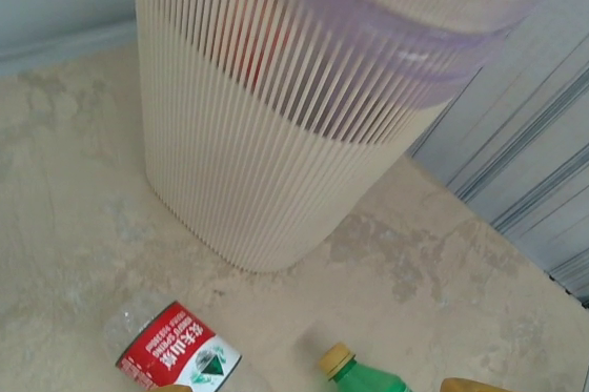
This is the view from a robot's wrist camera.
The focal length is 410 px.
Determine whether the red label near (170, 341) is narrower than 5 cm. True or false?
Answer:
true
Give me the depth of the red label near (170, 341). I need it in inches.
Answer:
11.0 in
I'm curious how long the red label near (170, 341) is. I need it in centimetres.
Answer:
5.8 cm
